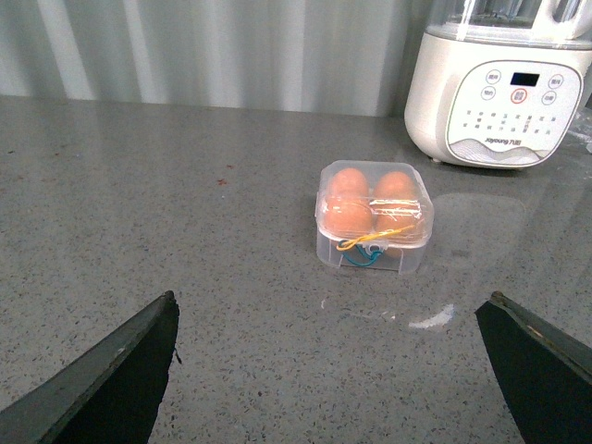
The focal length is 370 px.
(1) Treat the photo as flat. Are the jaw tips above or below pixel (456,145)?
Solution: below
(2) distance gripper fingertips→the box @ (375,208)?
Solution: 22.6cm
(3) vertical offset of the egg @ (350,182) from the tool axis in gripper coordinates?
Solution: 6.7cm down
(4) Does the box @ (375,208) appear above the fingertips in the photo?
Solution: yes
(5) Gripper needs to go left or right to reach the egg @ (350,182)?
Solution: right
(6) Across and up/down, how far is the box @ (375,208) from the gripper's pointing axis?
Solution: 6.0cm to the right; 7.5cm down
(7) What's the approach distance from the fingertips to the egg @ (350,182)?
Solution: 24.4cm
